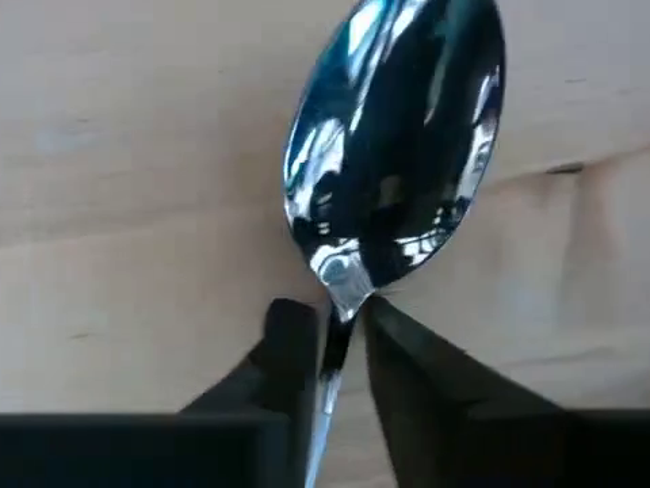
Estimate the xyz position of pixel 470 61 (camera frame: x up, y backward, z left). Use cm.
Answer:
(3.5, -8.4, -2.7)

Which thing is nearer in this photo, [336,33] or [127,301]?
[336,33]

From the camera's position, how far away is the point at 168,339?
0.341 feet

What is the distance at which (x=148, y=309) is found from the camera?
4.02 inches

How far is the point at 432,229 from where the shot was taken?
91 millimetres

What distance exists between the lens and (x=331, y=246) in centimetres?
8.9

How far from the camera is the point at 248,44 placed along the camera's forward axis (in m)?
0.09

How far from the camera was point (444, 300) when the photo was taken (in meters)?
0.10

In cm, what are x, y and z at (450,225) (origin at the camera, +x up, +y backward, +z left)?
(0.4, -9.2, -2.6)

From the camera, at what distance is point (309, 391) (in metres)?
0.07

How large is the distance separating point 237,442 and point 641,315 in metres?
0.12

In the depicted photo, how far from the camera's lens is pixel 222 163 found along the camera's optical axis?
0.316 ft

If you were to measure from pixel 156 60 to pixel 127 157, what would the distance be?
0.071 feet

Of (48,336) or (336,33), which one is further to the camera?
(48,336)

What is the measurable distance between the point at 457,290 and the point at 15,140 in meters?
0.11

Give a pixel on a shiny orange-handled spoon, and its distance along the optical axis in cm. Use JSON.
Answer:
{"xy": [393, 151], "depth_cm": 8.6}

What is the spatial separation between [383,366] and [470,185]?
0.132 feet
